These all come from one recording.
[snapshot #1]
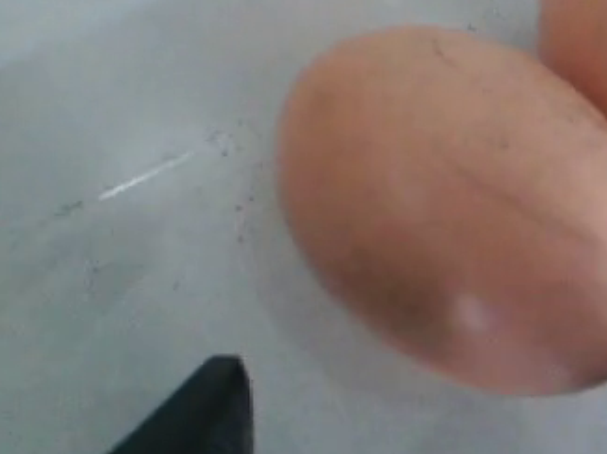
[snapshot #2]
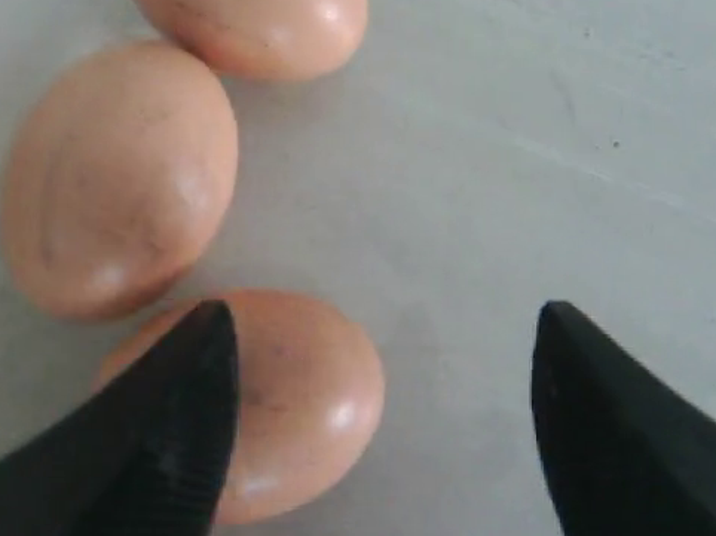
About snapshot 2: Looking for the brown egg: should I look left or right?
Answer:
left
